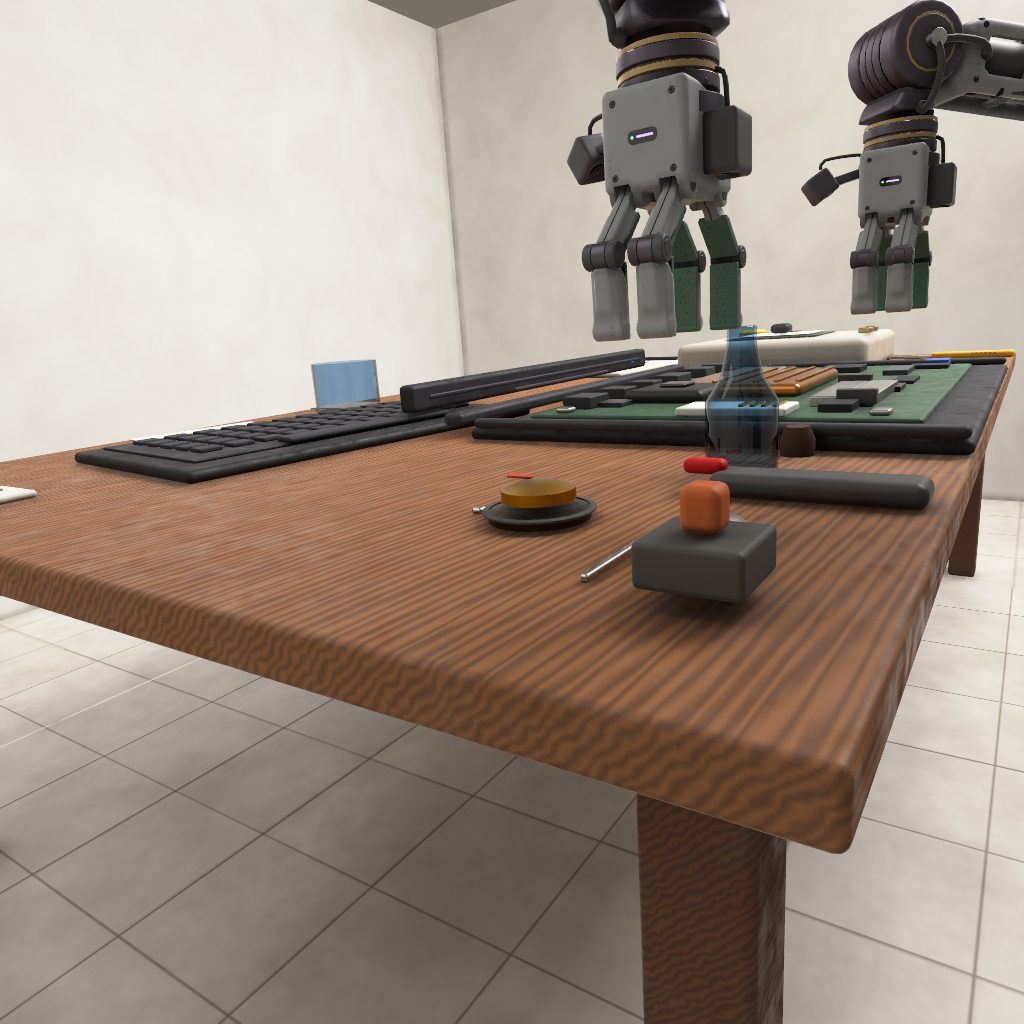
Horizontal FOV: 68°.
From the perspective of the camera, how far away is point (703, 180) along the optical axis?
1.528 feet

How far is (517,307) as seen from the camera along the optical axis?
4.72 metres

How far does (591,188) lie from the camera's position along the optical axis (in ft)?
13.99

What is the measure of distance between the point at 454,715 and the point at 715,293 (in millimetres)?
346

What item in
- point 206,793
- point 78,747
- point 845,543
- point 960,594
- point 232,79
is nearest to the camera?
point 845,543

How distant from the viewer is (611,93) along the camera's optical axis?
459 mm

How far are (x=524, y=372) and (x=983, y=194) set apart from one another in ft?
8.88

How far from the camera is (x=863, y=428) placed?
101.7 centimetres

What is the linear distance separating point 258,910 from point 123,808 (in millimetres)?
513

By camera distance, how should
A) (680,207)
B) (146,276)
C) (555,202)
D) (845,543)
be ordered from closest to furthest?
1. (680,207)
2. (845,543)
3. (146,276)
4. (555,202)

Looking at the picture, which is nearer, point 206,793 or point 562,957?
point 562,957

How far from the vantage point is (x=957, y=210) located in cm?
334.9

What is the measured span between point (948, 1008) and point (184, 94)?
3926 mm

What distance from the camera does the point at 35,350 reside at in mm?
2887

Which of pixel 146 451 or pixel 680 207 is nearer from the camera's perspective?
pixel 680 207

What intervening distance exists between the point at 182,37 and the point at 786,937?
3886 mm

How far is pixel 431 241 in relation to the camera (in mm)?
4697

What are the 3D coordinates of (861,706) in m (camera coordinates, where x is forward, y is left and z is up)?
(0.393, -0.181, -0.101)

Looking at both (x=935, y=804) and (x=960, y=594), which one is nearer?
(x=935, y=804)

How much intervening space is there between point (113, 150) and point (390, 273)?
1.63 metres

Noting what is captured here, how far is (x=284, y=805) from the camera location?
1603 mm

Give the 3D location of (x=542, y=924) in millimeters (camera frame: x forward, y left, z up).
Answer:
(1239, -50, -674)

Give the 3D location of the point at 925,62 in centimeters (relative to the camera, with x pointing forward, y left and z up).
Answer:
(67.4, -36.7, 39.9)
